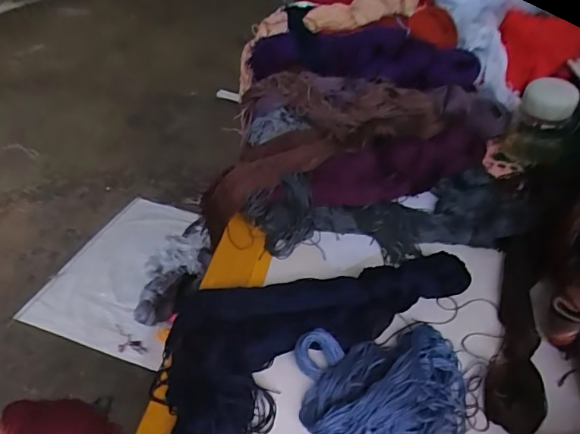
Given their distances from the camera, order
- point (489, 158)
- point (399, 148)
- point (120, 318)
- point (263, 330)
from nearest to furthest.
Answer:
point (263, 330) → point (399, 148) → point (489, 158) → point (120, 318)

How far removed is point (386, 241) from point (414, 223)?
4.0 centimetres

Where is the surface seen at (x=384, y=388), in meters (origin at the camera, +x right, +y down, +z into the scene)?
(0.074, 0.134, 0.370)

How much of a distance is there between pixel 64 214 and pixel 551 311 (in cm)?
158.1

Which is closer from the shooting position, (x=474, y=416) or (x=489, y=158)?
(x=474, y=416)

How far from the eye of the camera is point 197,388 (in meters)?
0.379

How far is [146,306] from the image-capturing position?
3.865ft

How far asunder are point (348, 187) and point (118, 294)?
0.977 meters

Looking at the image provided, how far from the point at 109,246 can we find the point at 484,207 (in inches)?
48.13

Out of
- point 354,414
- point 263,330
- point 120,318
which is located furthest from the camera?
point 120,318

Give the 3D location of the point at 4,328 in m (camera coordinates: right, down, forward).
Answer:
(-0.789, 0.308, 1.313)

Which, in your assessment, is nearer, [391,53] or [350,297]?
[350,297]

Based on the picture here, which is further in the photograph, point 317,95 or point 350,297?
point 317,95

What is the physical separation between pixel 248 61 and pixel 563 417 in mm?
703

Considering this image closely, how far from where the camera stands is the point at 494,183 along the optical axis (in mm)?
581

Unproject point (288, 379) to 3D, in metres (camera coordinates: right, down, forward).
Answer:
(-0.002, 0.141, 0.411)

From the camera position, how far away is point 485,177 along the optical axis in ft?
1.932

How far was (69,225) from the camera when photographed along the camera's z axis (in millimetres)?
1599

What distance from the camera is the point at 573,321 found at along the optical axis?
413 mm

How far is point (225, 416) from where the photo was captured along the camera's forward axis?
367 mm

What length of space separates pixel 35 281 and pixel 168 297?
0.458 meters

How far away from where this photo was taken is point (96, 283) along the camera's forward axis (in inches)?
53.68

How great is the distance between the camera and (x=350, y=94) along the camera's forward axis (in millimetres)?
677
